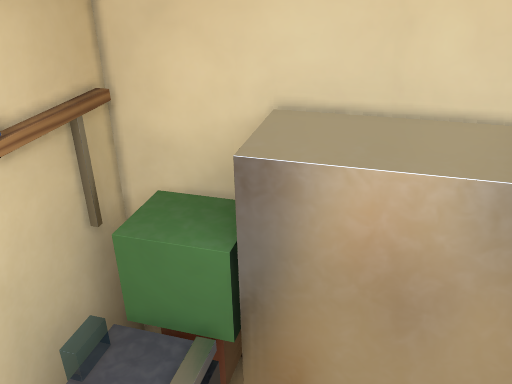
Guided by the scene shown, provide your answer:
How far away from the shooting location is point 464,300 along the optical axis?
116.8 cm

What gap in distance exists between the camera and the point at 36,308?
4.778 feet

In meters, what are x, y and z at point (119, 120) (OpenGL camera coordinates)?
(-0.478, 0.250, -1.706)

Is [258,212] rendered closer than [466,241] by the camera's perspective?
No

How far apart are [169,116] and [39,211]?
51.1cm

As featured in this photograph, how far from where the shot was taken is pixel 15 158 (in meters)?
1.308

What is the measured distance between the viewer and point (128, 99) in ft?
5.437

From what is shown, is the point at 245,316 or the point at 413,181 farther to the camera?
the point at 245,316

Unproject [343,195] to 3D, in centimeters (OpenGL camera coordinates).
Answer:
(20.4, -0.8, -113.8)

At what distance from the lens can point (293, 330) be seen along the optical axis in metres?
1.369

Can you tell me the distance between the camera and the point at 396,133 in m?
1.287

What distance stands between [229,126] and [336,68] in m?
0.395

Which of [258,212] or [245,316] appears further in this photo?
[245,316]

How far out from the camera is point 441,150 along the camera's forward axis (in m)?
1.177

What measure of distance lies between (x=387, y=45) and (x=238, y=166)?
55.2 cm

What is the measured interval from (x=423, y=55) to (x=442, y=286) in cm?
61.9

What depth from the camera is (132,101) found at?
165.6 cm

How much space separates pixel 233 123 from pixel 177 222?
36.9 centimetres

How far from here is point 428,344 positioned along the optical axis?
4.120 feet

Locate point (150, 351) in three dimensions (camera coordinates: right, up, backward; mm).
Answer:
(-299, -453, -1382)

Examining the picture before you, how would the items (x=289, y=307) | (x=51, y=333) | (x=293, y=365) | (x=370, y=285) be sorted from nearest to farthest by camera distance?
(x=370, y=285) < (x=289, y=307) < (x=293, y=365) < (x=51, y=333)

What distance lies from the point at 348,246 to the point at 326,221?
8.5cm

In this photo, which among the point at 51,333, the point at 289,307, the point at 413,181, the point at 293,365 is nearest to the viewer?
the point at 413,181
